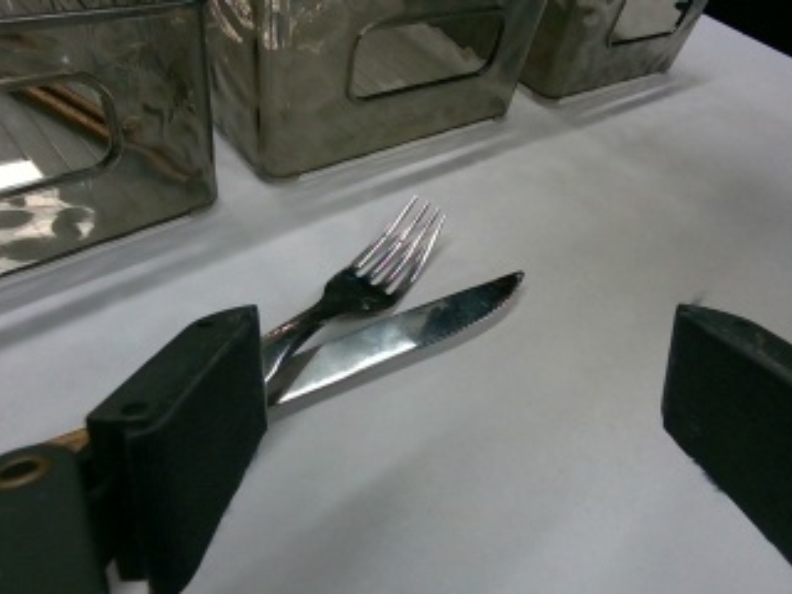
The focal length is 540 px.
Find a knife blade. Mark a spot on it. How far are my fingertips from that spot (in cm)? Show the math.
Where the fingertips would meet: pixel (468, 333), depth ≈ 11.4 cm
Knife blade: pixel (421, 327), depth ≈ 18.3 cm
Forward = object depth - fingertip depth = 18.3 - 11.4 = 6.9 cm
Right of the fingertips ≈ -1.0 cm
Down from the fingertips ≈ 0.3 cm
Straight-line distance = √(forward² + right² + down²) = √(6.9² + (-1.0)² + 0.3²) = 7.0 cm
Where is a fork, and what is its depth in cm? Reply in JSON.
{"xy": [370, 285], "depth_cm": 19.3}
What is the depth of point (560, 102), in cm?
32.5
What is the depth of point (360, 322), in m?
0.183
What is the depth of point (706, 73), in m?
0.408
